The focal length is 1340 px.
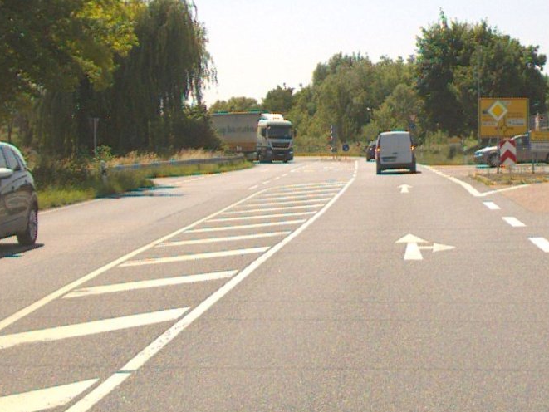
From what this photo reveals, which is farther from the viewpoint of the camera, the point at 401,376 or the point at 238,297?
the point at 238,297

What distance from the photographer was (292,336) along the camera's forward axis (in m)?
10.8

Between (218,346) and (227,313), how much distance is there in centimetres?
200

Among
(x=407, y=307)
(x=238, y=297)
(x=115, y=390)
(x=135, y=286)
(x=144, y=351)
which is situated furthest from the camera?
(x=135, y=286)

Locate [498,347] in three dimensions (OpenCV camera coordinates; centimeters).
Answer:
(168, 102, 1000)

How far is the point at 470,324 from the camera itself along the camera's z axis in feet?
37.0

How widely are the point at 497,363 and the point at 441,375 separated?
1.78 feet

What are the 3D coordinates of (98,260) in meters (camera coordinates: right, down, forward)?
(-2.28, 0.67, 18.09)

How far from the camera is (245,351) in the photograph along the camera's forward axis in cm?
1023

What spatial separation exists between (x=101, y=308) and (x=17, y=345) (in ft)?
7.05

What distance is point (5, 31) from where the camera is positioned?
42.7 meters

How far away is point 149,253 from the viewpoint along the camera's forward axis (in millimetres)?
19150

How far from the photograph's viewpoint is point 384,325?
37.2 ft

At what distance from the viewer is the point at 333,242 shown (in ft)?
67.3

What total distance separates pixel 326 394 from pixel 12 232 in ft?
41.2

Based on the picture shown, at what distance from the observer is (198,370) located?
30.5 feet

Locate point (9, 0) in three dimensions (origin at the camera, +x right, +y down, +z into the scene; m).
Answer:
(-8.48, -6.35, 44.55)

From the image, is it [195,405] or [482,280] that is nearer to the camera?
[195,405]

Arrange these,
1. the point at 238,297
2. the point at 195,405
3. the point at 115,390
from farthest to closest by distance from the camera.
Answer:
the point at 238,297
the point at 115,390
the point at 195,405

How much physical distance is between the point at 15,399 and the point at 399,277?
723cm

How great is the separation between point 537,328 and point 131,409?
4.07 m

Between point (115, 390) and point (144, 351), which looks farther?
point (144, 351)

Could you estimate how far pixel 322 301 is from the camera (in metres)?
13.0
